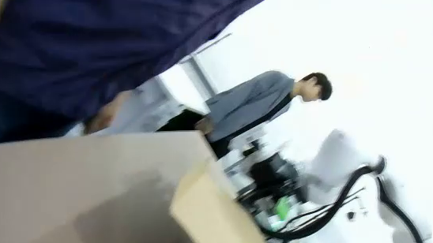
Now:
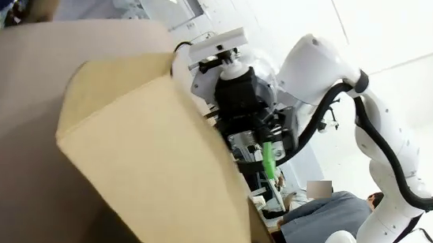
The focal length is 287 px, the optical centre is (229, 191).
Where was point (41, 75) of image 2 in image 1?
[130, 169]
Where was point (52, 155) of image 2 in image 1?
[142, 219]
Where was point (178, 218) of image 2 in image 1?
out of view
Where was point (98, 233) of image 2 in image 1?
out of view
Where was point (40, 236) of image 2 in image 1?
out of view
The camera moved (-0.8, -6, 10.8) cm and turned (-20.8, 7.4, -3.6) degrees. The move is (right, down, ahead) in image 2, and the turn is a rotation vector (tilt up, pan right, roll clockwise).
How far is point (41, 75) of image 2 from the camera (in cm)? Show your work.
Same point in image 1: (130, 169)
Lens distortion: too large to triangulate
Estimated depth ≈ 18.3 cm
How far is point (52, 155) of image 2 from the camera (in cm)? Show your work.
Same point in image 1: (142, 219)
Lens distortion: too large to triangulate
Estimated depth ≈ 17.8 cm
